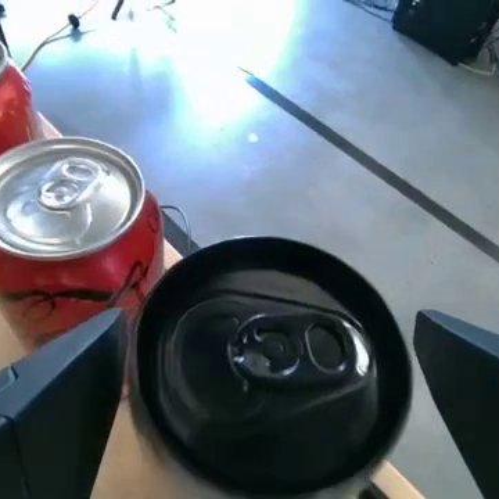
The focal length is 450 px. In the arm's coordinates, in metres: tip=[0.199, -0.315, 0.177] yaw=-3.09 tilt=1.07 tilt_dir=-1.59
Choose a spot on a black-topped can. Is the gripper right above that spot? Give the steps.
Black-topped can: pixel (266, 352)
Going straight down, the gripper lands at: (283, 327)
Gap right in the image ≈ -0.008 m
Gap up in the image ≈ -0.016 m
Image right, in the arm's axes = (cos(yaw), sin(yaw)) = (cos(-3.09), sin(-3.09)) = (-0.999, -0.052)
Image up, in the arm's axes = (-sin(yaw), cos(yaw)) = (0.052, -0.999)
Move = gap right · image right + gap up · image up = -0.008 · (-0.999, -0.052) + (-0.016) · (0.052, -0.999) = (0.007, 0.016) m
Goal = tip + move = (0.199, -0.315) + (0.007, 0.016) = (0.206, -0.299) m
Length of the move = √(0.007² + 0.016²) = 0.017 m
Lined up (within 0.02 m)? 0.017 < 0.02, so yes
